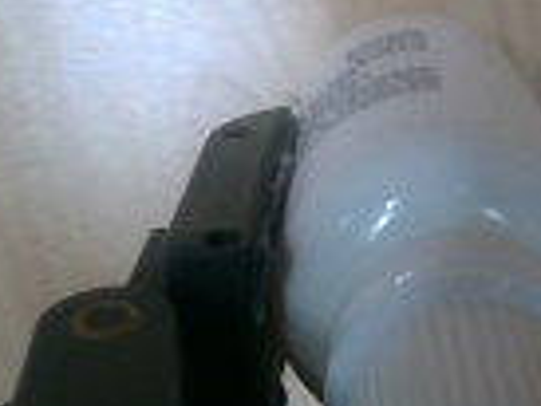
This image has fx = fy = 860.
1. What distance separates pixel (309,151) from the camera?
9.0 centimeters
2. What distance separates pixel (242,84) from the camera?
13.4 centimeters
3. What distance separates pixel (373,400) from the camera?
6.5 centimeters
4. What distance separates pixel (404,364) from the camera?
6.5 centimeters
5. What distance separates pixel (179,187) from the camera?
14.2 centimeters
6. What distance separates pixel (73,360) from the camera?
7.1 centimeters
